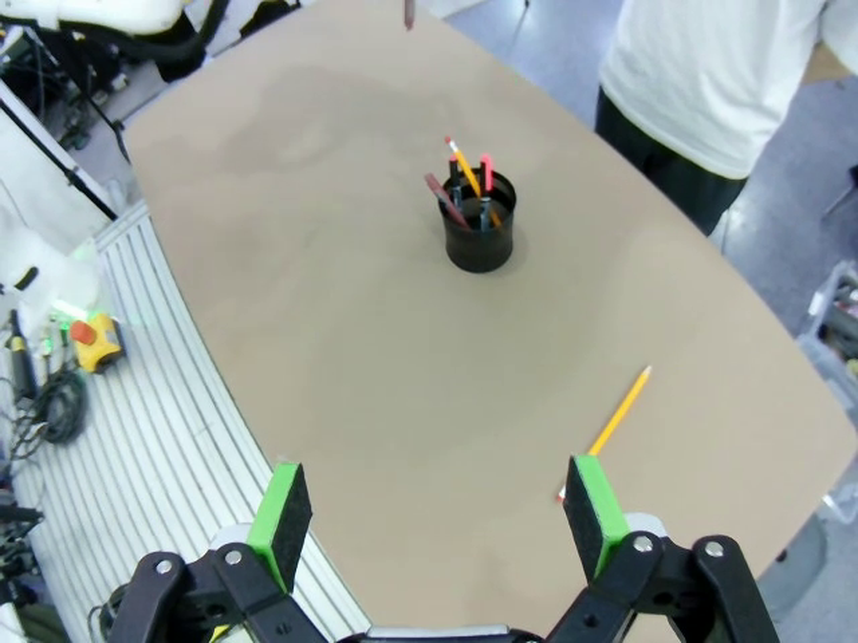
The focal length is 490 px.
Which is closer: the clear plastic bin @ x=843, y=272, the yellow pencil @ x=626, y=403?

the yellow pencil

